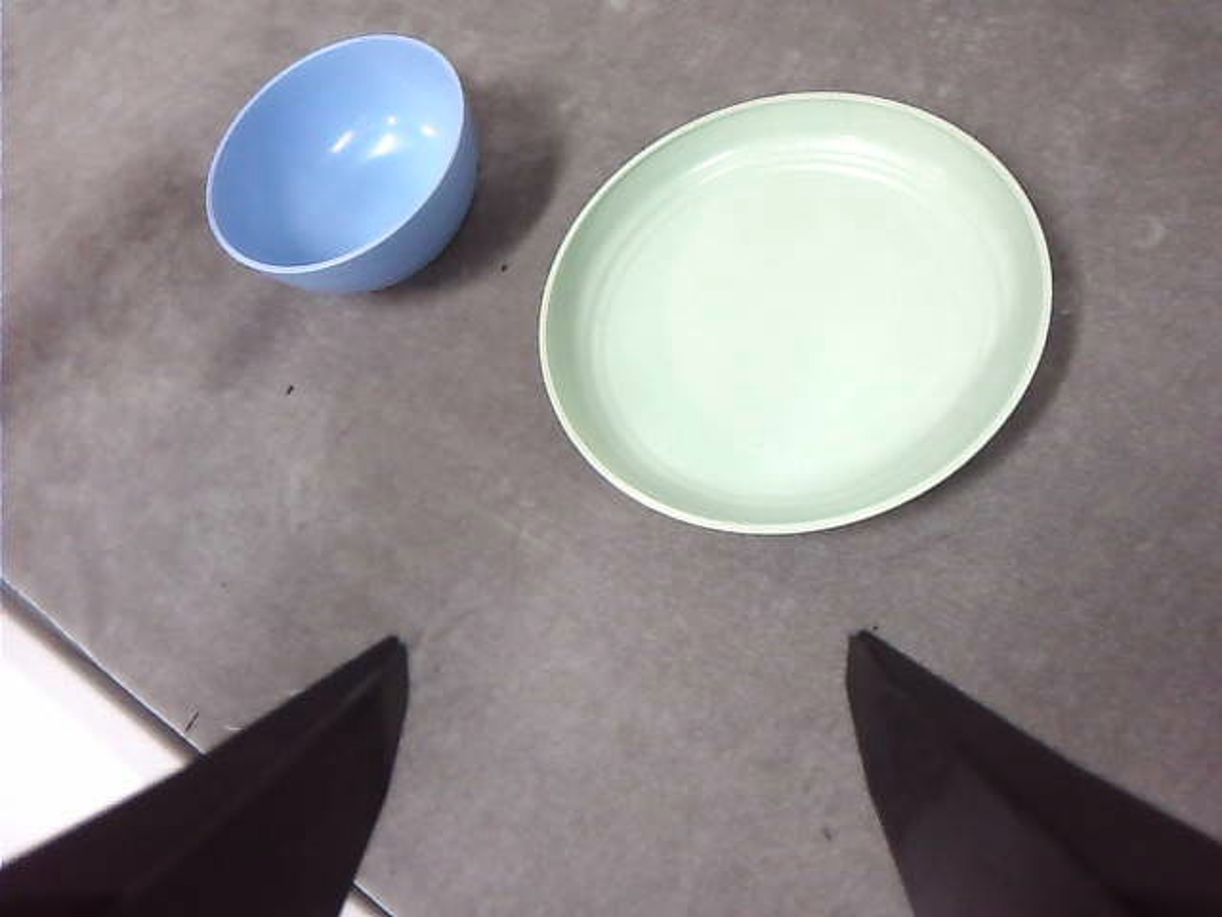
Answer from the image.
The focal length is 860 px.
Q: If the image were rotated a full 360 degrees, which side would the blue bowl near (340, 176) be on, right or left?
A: left
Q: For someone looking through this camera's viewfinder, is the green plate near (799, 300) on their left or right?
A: right
